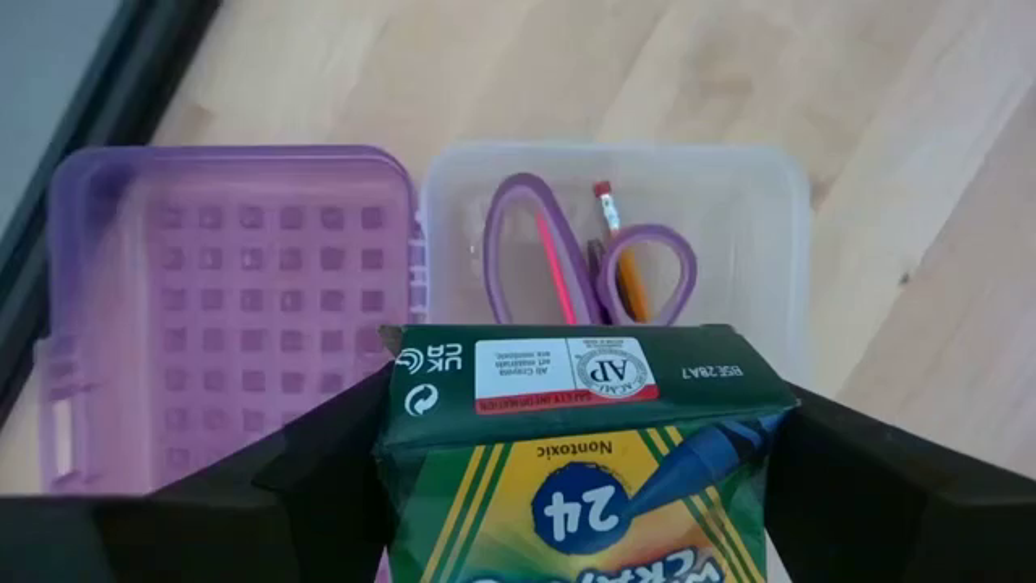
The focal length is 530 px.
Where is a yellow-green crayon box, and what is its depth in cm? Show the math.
Location: (583, 438)
Endpoints: (376, 454), (769, 454)
Apparent span = 769 − 376 = 393 px
True span ≈ 6.1 cm
Distance = focal length × true span / apparent span = 530 × 6.1 / 393 = 8.2 cm
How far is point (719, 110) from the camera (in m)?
0.210
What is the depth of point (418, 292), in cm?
18.4
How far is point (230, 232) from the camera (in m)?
0.215
